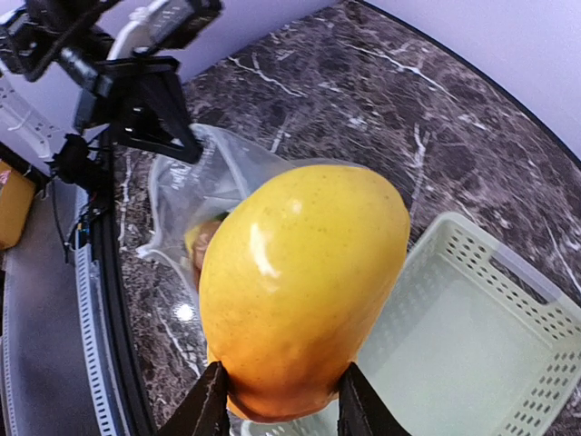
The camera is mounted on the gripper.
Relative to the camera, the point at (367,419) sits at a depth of 60 millimeters.
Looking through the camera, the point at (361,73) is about 505 millimeters away.
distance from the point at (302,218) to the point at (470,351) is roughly 320 millimeters
